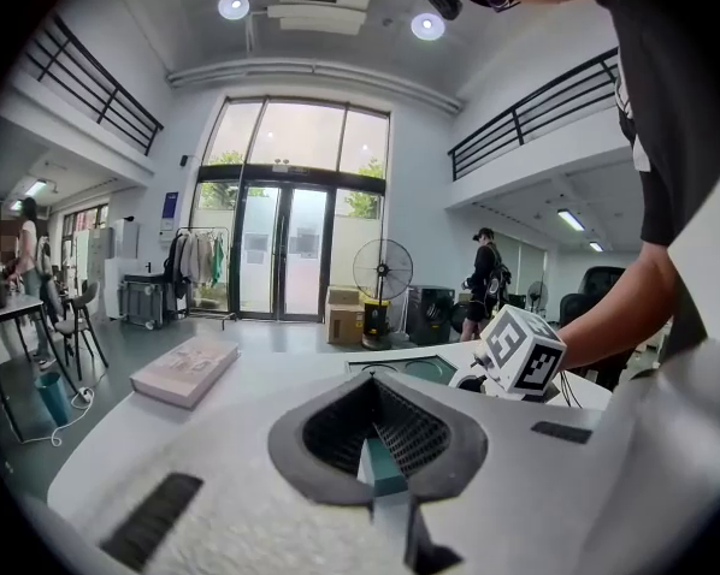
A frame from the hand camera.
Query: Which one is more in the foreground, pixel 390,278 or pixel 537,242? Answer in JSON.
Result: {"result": "pixel 390,278"}
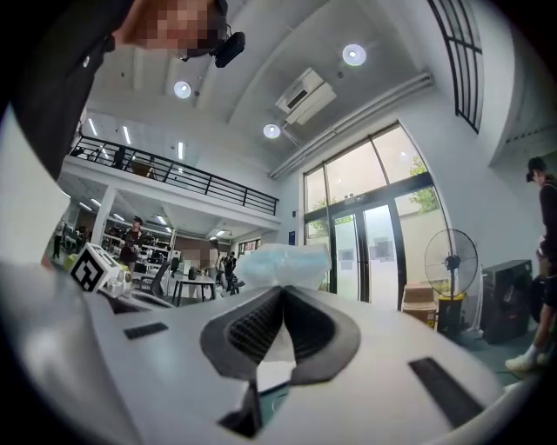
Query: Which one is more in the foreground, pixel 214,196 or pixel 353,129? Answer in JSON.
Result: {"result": "pixel 353,129"}
